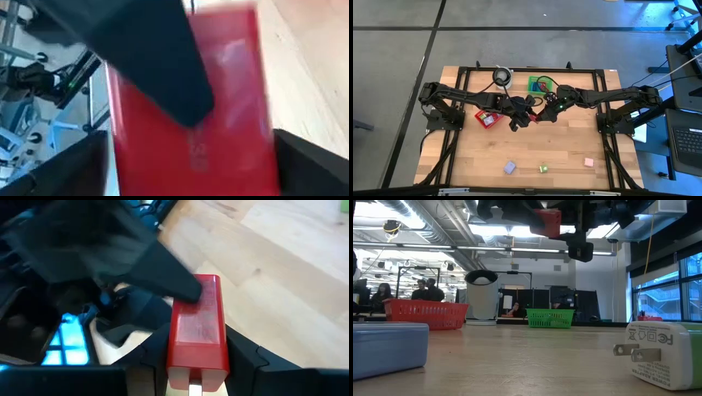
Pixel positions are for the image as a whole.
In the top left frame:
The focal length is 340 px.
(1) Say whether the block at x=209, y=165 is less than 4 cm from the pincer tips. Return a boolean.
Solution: True
